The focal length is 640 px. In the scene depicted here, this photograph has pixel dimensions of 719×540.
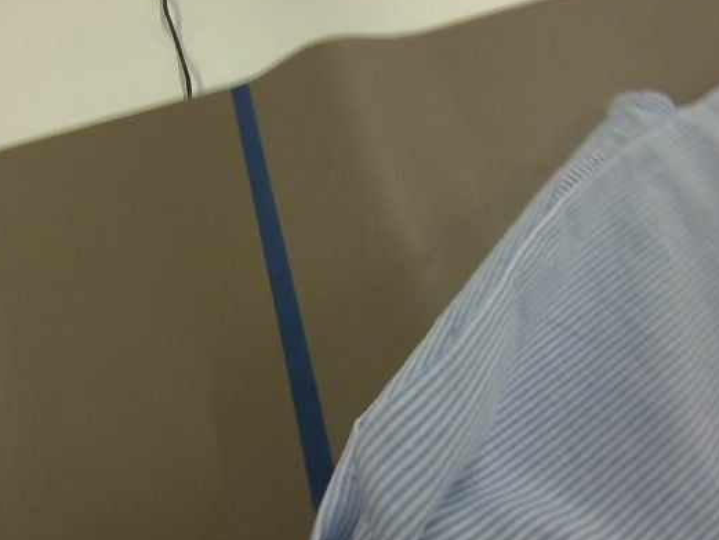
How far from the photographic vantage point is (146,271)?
286mm

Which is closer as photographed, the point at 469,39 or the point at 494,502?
the point at 494,502

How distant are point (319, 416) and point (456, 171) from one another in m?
0.127

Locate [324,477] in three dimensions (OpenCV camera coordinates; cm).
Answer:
(-1.2, 7.4, 23.3)

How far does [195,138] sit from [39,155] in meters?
0.084

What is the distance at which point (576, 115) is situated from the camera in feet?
1.003

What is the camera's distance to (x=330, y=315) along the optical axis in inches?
10.45

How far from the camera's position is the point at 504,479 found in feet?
0.657

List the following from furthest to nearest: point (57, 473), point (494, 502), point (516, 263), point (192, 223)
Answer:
1. point (192, 223)
2. point (57, 473)
3. point (516, 263)
4. point (494, 502)

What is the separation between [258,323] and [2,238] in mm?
141

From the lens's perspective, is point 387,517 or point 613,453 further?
point 613,453

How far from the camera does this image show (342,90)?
326 millimetres

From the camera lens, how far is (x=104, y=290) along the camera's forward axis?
0.927ft

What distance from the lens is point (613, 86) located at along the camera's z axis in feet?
1.027

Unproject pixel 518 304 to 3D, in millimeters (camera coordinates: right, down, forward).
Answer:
(54, 12, 222)

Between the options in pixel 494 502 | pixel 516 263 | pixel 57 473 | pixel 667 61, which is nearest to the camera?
pixel 494 502

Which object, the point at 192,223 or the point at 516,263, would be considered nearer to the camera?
the point at 516,263

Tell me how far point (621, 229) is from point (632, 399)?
0.067m

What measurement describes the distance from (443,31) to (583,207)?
0.479 ft

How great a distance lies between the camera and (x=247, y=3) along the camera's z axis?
0.541 metres

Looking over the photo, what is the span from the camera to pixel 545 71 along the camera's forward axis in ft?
1.057

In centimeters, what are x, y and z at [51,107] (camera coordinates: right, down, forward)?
(-24.6, -13.0, 50.1)

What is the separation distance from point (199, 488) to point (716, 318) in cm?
19.8
